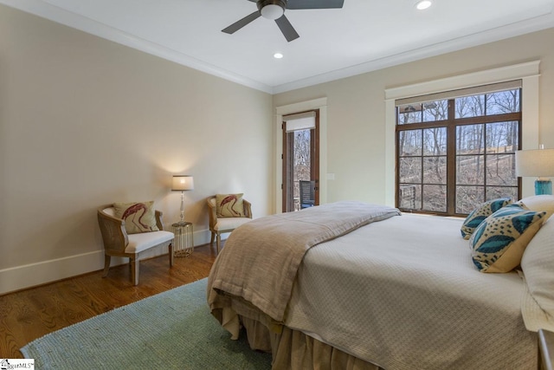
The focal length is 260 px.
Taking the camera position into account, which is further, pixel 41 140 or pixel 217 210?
pixel 217 210

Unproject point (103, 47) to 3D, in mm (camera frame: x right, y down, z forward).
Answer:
(-2084, -1653, 3070)

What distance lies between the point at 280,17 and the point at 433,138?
8.70ft

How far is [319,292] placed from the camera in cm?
134

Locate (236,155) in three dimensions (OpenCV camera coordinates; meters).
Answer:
(-0.74, -0.54, 4.68)

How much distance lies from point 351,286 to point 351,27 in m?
2.99

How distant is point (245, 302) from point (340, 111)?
3.63m

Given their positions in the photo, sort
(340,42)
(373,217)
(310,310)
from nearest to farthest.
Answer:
(310,310), (373,217), (340,42)

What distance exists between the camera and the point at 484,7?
8.66 ft

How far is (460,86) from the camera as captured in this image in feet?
10.8

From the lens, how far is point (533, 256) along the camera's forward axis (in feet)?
3.31

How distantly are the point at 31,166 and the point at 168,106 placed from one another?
1728 mm

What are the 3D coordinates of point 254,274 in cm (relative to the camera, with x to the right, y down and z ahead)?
(-14, 53, 153)

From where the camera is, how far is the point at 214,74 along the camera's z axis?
168 inches

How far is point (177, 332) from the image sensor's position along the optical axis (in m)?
1.87

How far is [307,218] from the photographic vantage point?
1.97 meters

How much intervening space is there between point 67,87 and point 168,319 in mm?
2712

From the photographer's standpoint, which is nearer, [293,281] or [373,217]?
[293,281]

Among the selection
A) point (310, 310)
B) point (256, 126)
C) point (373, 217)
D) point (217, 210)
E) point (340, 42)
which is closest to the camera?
point (310, 310)

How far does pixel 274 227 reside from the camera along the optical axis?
5.59ft

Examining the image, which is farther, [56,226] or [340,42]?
[340,42]

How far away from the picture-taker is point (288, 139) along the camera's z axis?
5262 millimetres

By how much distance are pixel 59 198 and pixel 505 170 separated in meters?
5.22
